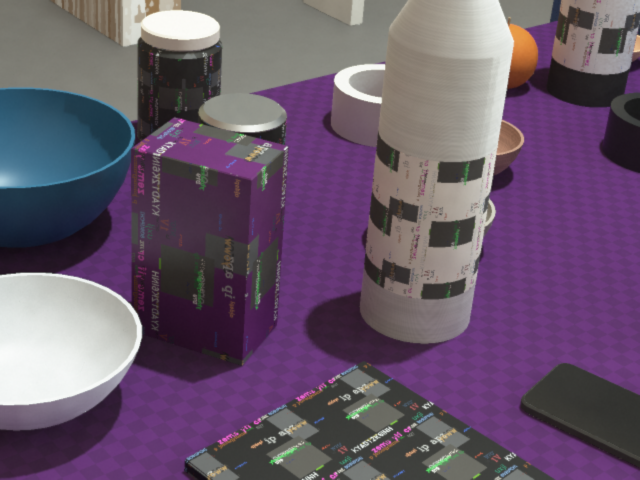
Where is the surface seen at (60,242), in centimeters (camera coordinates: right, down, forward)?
(-21.8, 0.2, 103.2)

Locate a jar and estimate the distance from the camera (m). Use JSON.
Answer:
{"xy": [176, 67], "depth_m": 1.138}

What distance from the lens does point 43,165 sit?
1104 mm

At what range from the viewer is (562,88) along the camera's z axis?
137.5 centimetres

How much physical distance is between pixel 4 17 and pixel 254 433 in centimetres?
338.7

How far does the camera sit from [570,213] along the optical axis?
114.5 centimetres

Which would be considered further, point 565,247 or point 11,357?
point 565,247

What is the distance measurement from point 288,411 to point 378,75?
54.8 centimetres

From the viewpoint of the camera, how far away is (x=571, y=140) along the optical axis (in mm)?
1289

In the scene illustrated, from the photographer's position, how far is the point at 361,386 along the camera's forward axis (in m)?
0.87

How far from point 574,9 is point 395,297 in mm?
546

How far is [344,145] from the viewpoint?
1.24 metres

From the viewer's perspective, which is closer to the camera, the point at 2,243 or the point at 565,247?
the point at 2,243

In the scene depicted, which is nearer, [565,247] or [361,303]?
[361,303]

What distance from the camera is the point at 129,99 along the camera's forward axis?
3.46 metres

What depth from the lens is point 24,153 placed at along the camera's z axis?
1.10 m

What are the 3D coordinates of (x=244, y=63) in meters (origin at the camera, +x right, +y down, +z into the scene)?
(-0.231, -0.540, 3.759)

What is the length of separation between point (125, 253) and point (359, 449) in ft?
1.02
